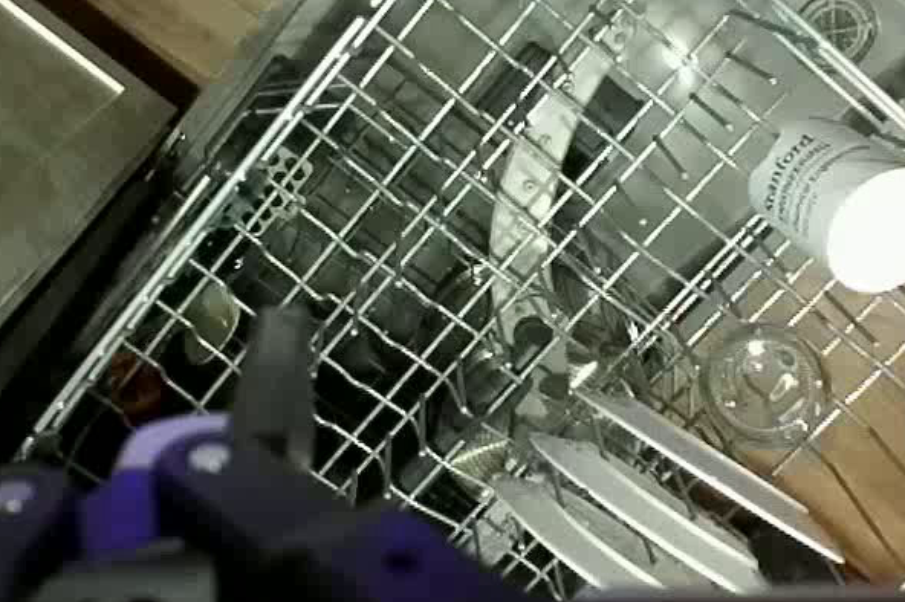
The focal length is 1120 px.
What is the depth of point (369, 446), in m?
0.85
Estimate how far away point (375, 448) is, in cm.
83.5
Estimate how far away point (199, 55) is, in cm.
134.9
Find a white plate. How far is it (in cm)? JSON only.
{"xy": [742, 485], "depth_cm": 65.7}
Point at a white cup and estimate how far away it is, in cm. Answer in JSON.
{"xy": [843, 191], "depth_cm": 66.5}
